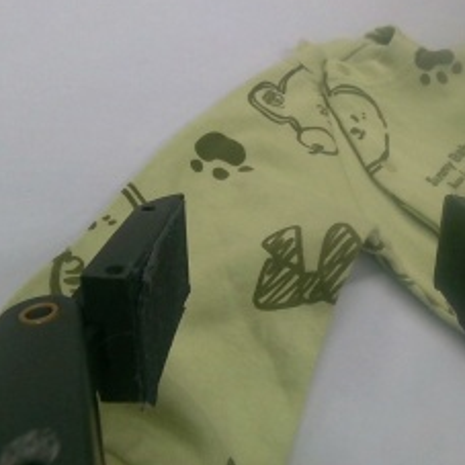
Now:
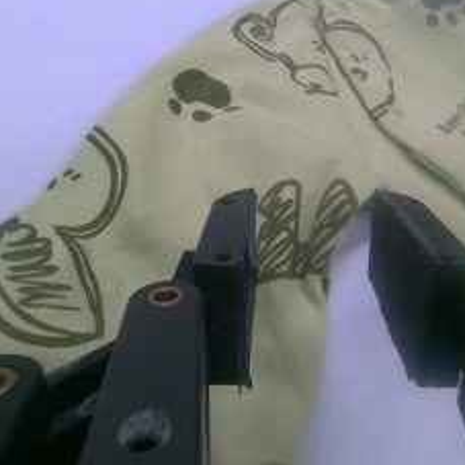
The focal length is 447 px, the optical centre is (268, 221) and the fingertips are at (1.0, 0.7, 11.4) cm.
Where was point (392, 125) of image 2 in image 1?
[385, 180]
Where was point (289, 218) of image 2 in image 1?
[291, 254]
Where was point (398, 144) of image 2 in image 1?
[391, 197]
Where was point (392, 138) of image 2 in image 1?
[385, 191]
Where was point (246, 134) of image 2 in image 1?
[257, 190]
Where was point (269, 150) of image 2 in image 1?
[276, 204]
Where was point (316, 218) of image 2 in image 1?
[323, 255]
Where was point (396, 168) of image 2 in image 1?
[388, 220]
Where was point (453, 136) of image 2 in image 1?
[440, 188]
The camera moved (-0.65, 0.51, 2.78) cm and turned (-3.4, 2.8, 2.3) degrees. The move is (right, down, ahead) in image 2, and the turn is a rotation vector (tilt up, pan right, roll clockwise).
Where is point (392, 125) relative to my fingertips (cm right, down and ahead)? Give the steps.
Match in image 1: (385, 180)
Lens distortion: small
With the camera's turn undone = (385, 180) rotated by (3.4, -2.8, -2.3) degrees = (360, 149)
Disparity in x = 360 - 392 = -32 px
Pixels from centre = 360 - 268 = 92 px
Depth = (focal length * move right - pixels from centre * move ahead) / disparity = (447 * (-0.65) - 92 * 2.78) / (-32) = (-290.55 - 255.76) / (-32) = -546.31 / (-32) = 17.1 cm
Right of the camera = (x - centre x) * depth / focal length = (392 - 268) * 17.1 / 447 = 4.7 cm
Down from the camera = (y - centre y) * depth / focal length = (125 - 221) * 17.1 / 447 = -3.7 cm
From the fingertips = (right, down, depth) - fingertips = (4.7, -3.7, 17.1) - (1.0, 0.7, 11.4) = (3.7, -4.4, 5.7) cm
Between the fingers? no
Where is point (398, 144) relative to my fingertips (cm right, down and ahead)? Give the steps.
Match in image 1: (391, 197)
Lens distortion: small
With the camera's turn undone = (391, 197) rotated by (3.4, -2.8, -2.3) degrees = (367, 166)
Disparity in x = 367 - 398 = -31 px
Pixels from centre = 367 - 268 = 99 px
Depth = (focal length * move right - pixels from centre * move ahead) / disparity = (447 * (-0.65) - 99 * 2.78) / (-31) = (-290.55 - 275.22) / (-31) = -565.77 / (-31) = 18.3 cm
Right of the camera = (x - centre x) * depth / focal length = (398 - 268) * 18.3 / 447 = 5.3 cm
Down from the camera = (y - centre y) * depth / focal length = (144 - 221) * 18.3 / 447 = -3.2 cm
From the fingertips = (right, down, depth) - fingertips = (5.3, -3.2, 18.3) - (1.0, 0.7, 11.4) = (4.3, -3.9, 6.9) cm
Between the fingers? no
